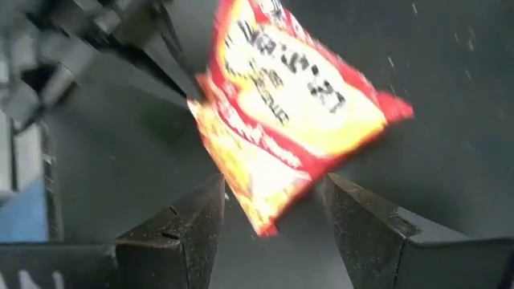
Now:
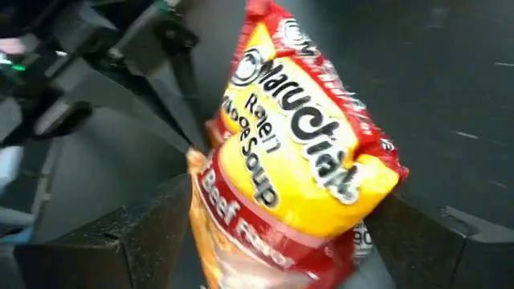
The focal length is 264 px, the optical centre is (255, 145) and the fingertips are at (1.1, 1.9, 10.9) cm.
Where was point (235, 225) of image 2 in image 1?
[262, 142]
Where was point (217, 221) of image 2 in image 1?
[245, 140]
